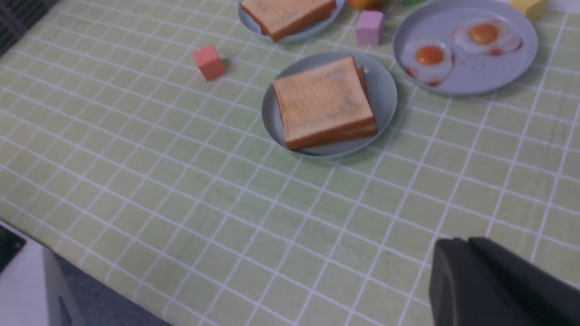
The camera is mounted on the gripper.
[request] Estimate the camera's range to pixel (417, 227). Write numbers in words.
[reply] Nineteen inches.
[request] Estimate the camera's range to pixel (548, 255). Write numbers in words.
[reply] Eighteen inches.
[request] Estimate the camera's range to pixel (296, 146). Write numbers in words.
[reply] Twenty-two inches.
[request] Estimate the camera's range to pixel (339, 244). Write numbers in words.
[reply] Nineteen inches.
